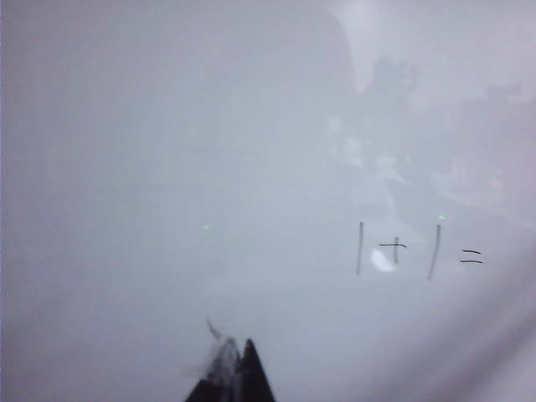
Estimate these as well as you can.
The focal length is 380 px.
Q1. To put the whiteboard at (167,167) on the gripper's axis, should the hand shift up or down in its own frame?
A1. down

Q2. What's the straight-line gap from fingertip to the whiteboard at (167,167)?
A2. 0.327 m

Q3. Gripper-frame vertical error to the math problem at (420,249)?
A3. 0.191 m down

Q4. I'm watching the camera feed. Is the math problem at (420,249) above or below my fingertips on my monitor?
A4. above

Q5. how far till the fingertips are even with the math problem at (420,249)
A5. 0.309 m

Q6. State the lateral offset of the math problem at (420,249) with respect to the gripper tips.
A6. 0.180 m to the right

